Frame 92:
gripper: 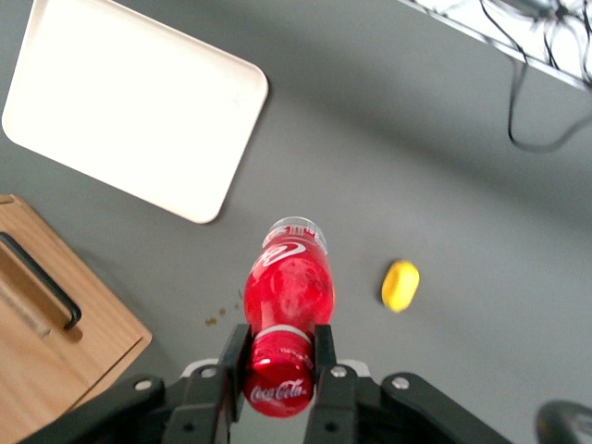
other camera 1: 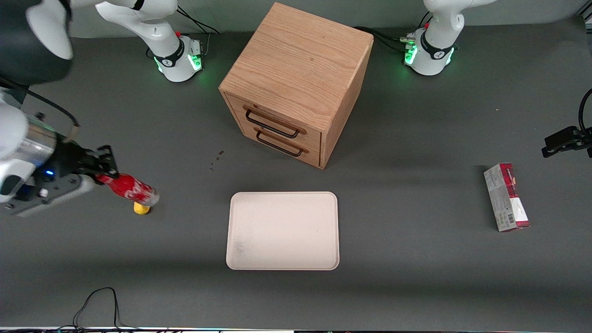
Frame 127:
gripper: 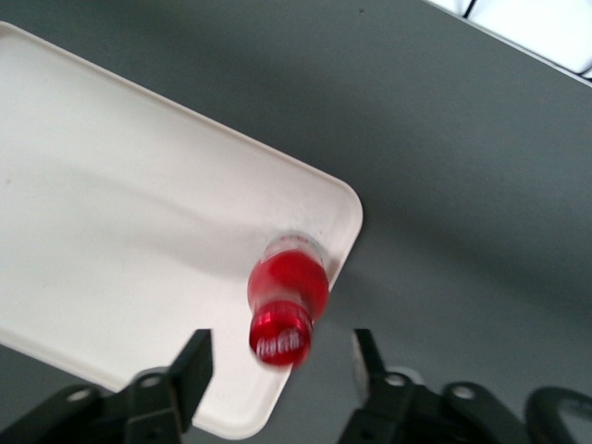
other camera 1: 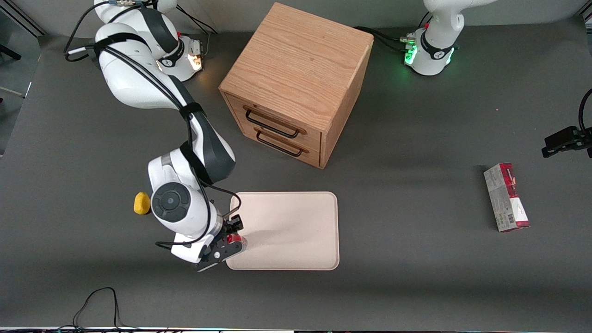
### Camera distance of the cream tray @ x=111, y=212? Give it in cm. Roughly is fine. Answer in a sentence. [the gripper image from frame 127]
It's roughly 33 centimetres from the lens.

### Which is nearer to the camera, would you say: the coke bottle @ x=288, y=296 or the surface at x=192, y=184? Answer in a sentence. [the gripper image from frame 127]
The coke bottle @ x=288, y=296 sits closer.

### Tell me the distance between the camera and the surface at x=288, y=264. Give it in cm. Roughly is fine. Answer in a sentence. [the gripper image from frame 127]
I'd say 23 centimetres.

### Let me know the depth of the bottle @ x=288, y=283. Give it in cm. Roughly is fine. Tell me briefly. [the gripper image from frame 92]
Maybe 17 centimetres.

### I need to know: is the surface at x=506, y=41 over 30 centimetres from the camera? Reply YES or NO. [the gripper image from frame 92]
YES.

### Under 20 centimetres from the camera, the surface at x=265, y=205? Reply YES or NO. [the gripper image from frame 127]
NO.

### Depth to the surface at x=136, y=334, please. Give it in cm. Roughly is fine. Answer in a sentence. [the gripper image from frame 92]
I'd estimate 61 centimetres.

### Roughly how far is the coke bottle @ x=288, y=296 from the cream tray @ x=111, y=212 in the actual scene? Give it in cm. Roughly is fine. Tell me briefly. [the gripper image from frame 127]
23 centimetres

